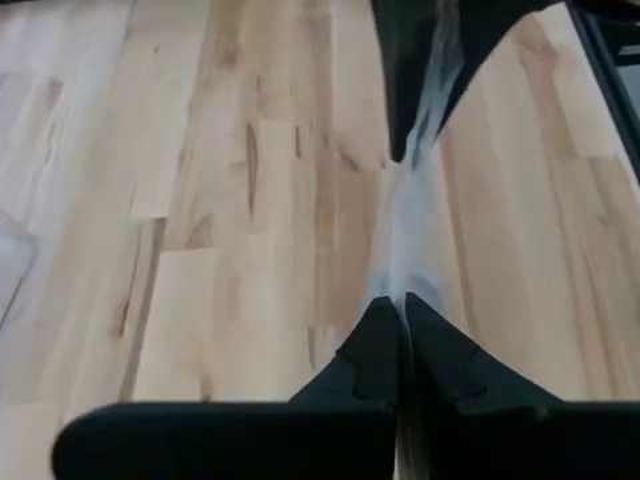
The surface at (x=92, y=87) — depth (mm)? 450 mm.
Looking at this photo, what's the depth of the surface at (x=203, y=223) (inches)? 13.7 in.
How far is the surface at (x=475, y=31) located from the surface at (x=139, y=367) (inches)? 11.2 in.
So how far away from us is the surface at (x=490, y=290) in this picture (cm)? 28.4 cm.
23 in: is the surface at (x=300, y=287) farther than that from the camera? Nope.
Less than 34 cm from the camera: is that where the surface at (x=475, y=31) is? Yep.
